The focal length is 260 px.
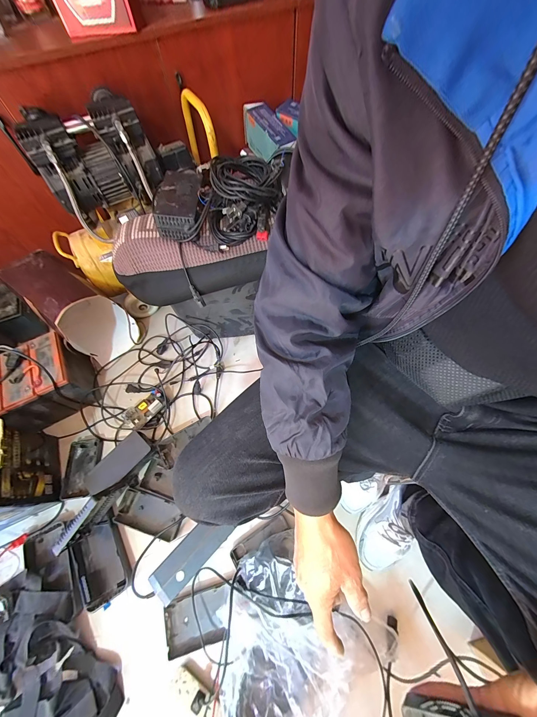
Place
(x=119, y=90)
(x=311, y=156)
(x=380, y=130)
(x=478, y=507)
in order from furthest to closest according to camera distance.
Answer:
(x=119, y=90) → (x=478, y=507) → (x=311, y=156) → (x=380, y=130)

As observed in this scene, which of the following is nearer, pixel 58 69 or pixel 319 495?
pixel 319 495

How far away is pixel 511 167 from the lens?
14.4 centimetres

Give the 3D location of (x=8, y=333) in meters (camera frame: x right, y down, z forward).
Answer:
(-0.839, -0.082, 0.847)

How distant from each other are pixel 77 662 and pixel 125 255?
88.8 centimetres

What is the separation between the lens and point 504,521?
28.6cm

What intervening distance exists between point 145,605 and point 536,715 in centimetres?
69.5

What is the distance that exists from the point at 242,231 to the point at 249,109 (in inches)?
20.94

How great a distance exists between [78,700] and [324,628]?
2.008 feet

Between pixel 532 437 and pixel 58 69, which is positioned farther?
pixel 58 69

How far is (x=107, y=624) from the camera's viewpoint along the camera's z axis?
0.595 metres

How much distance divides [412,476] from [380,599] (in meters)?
0.473

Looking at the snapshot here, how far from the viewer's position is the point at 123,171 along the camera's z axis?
0.667 meters

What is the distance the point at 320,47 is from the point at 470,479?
0.411 m

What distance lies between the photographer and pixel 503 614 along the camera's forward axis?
351 mm

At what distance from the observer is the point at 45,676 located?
0.560m

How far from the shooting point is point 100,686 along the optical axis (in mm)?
534

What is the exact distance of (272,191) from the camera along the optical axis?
0.570 m

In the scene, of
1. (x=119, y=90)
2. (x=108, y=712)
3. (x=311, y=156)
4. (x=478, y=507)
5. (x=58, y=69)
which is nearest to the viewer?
(x=311, y=156)

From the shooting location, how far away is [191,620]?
59.5 cm

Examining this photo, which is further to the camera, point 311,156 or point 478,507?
point 478,507

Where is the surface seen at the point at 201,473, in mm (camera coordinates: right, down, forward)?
(-87, 150, 343)

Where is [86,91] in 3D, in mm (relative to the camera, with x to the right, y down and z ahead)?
(-463, -678, 667)
